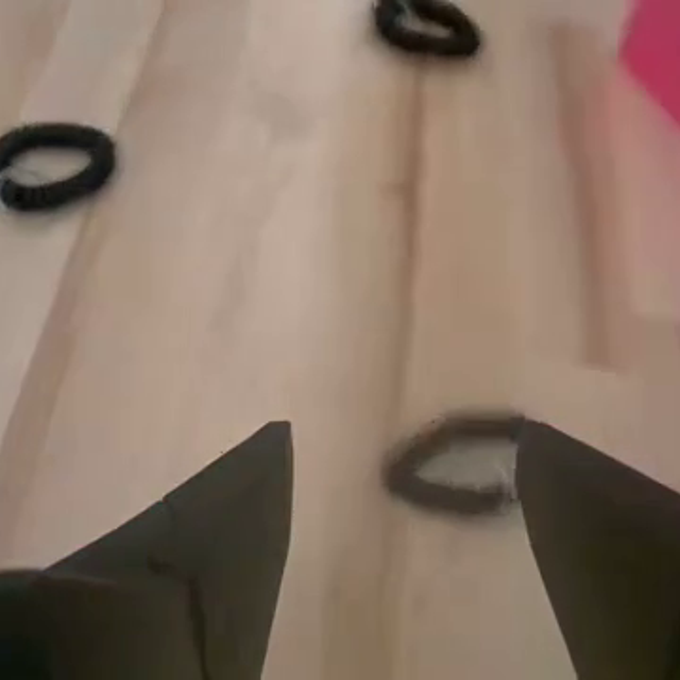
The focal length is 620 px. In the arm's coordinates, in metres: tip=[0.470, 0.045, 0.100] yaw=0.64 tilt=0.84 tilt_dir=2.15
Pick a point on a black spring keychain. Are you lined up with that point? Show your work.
Black spring keychain: at (454, 44)
Where the gripper would land, going straight down: (363, 547)
Offset right in the image ≈ 0.046 m
Offset up in the image ≈ 0.240 m
Image right, in the arm's axes = (cos(yaw), sin(yaw)) = (cos(0.64), sin(0.64)) = (0.802, 0.597)
Image up, in the arm's axes = (-sin(yaw), cos(yaw)) = (-0.597, 0.802)
Move = offset right × image right + offset up × image up = 0.046 × (0.802, 0.597) + 0.240 × (-0.597, 0.802) = (-0.106, 0.220) m
Goal = tip + move = (0.470, 0.045) + (-0.106, 0.220) = (0.364, 0.265) m
Distance to move = √((-0.106)² + 0.220²) = 0.244 m
Lined up (within 0.02 m)? 0.244 ≥ 0.02, so no
